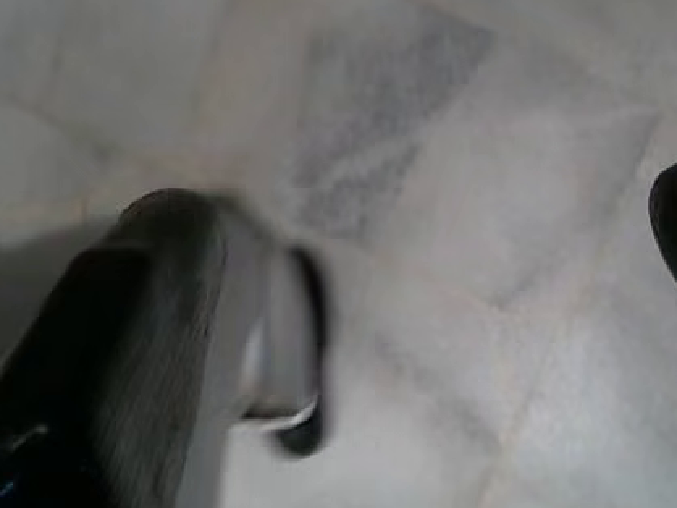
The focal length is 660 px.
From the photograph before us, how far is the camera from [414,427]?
2.060 ft

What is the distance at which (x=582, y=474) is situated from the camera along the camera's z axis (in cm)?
61.8

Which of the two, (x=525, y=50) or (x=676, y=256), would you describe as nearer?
(x=676, y=256)

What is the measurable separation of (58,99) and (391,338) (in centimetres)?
39.4

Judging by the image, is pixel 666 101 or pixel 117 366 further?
pixel 666 101

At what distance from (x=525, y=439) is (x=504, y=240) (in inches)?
7.48

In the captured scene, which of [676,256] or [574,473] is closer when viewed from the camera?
[676,256]

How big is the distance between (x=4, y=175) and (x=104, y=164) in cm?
9.8

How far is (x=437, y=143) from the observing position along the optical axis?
0.61 m

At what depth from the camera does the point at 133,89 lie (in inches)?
24.64

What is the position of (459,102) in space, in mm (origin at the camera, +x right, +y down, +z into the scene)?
(115, -143, 602)

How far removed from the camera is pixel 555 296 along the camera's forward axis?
23.99 inches

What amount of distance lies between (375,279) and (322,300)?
2.16 inches

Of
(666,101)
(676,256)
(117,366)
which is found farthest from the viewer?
(666,101)

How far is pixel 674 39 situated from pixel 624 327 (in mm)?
276

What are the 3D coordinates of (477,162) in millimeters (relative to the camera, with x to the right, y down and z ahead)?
(132, -87, 605)

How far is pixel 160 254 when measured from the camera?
78 millimetres

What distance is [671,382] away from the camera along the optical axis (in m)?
0.61

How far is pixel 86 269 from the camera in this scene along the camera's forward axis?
0.08 meters

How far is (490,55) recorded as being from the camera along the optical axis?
0.59m

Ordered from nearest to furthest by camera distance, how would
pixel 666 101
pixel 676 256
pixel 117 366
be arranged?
pixel 117 366
pixel 676 256
pixel 666 101

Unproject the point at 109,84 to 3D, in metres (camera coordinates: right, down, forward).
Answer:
(-0.220, -0.163, 0.627)

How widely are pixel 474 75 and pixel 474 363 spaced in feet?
0.90
